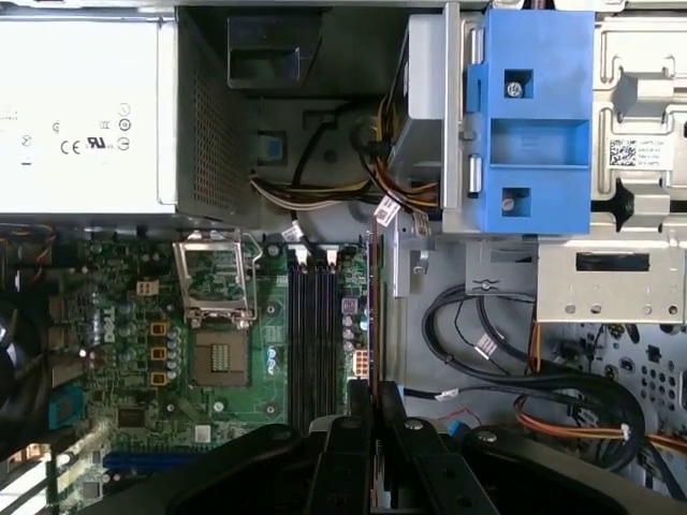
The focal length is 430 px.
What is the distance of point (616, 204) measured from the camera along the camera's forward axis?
6.47 inches

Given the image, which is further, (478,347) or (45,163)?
(478,347)

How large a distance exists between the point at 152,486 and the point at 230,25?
6.29 inches

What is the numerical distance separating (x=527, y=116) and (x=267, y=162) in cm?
20.6

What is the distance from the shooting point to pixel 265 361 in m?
0.313

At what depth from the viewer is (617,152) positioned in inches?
6.40

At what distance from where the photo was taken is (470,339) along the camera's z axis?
1.055ft

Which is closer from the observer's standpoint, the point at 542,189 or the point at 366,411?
the point at 366,411

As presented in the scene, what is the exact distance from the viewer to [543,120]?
15.4 centimetres

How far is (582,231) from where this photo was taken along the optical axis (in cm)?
15.4

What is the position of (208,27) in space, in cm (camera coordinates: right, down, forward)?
(-5.8, -10.0, 17.9)

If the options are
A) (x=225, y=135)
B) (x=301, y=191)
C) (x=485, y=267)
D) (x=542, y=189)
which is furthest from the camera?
(x=301, y=191)

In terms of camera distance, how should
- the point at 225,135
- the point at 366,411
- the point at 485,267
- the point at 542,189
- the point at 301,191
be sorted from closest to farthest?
1. the point at 366,411
2. the point at 542,189
3. the point at 225,135
4. the point at 485,267
5. the point at 301,191

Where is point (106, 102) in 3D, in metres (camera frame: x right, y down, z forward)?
(-0.094, -0.064, 0.167)

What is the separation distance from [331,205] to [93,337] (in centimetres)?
20.2

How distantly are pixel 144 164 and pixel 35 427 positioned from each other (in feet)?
0.644

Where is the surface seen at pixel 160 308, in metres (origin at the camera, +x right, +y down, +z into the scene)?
(-0.136, 0.034, 0.312)

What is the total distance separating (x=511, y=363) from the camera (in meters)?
0.317

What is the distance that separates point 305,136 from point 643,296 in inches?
9.34

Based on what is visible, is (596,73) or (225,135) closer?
(596,73)

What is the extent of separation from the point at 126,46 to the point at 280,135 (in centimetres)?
15.7

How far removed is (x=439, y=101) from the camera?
0.163 metres

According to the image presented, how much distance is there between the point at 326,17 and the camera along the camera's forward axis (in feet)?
0.558
